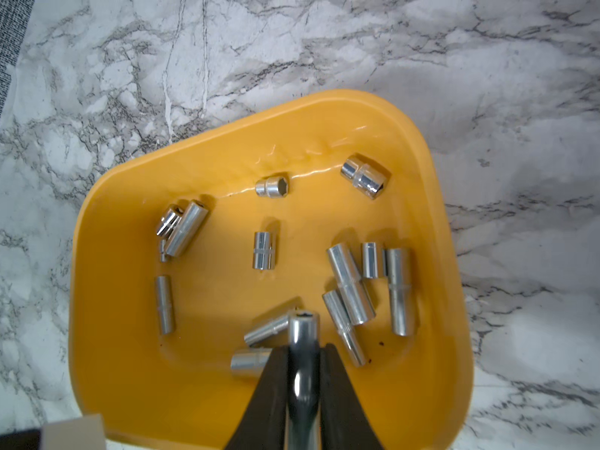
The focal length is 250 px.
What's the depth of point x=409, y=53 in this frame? Around 17.5 cm.
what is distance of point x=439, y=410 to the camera Around 10.5 cm.
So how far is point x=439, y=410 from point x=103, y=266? Around 23.5 cm.
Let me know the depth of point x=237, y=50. Around 23.4 cm.
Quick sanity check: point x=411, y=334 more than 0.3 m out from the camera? No.
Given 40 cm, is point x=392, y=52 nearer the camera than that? Yes.
